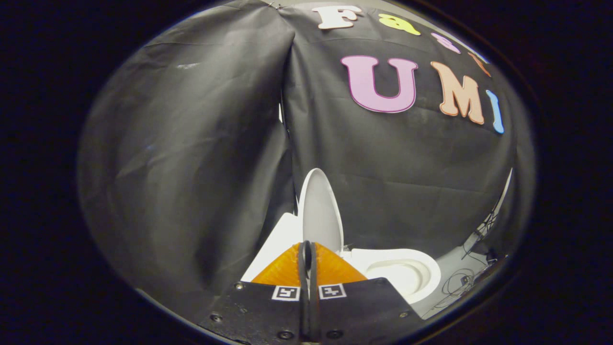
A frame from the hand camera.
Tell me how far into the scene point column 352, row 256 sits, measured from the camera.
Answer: 478 mm
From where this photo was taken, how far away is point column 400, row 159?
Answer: 549 mm
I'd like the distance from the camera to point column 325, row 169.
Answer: 633 mm
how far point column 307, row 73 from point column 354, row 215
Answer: 756 mm
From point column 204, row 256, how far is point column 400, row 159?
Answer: 758 mm
